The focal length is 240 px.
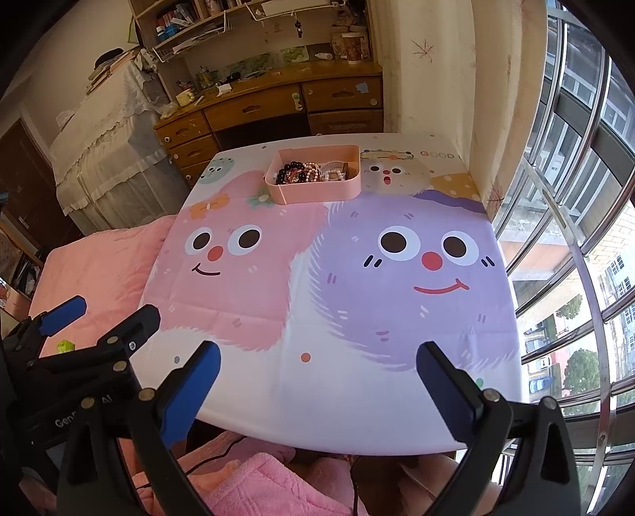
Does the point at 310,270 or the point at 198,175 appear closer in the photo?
the point at 310,270

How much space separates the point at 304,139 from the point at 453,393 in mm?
633

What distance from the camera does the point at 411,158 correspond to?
17.98 inches

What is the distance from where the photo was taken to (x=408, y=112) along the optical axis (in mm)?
487

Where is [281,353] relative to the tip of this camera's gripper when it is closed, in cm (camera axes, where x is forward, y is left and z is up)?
(17.4, 4.9, -6.8)

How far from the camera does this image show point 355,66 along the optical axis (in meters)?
0.783

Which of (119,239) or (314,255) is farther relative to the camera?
(119,239)

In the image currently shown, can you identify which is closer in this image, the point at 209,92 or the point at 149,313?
the point at 149,313

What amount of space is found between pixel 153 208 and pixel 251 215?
136.5cm

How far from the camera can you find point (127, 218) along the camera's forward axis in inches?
53.26

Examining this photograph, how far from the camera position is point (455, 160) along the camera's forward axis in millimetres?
438

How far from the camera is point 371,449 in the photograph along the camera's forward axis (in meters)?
0.224

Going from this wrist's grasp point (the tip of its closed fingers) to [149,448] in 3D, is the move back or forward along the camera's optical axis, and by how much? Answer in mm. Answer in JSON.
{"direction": "back", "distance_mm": 88}

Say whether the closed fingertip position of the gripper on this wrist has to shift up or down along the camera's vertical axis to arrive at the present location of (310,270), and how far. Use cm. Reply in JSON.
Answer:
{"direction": "up", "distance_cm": 4.2}

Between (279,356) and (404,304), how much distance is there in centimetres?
17.7

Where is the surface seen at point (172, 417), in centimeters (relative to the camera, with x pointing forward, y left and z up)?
(6.2, 5.1, -5.0)

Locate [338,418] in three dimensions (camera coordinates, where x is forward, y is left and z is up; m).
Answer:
(0.250, -0.023, -0.172)

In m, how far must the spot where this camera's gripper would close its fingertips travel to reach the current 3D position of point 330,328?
0.184

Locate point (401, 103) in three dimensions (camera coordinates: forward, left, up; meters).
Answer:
(0.487, -0.213, 0.437)

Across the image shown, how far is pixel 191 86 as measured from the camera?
1.004 m

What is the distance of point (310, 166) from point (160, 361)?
1.542ft

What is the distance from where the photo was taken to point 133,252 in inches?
26.02

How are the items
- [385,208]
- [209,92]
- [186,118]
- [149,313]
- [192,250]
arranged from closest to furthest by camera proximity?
[149,313] → [385,208] → [192,250] → [186,118] → [209,92]

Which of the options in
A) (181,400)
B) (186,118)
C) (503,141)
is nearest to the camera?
(181,400)

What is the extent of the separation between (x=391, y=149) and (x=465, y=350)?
1.458 feet

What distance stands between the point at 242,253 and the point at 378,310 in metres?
0.242

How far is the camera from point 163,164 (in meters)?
1.131
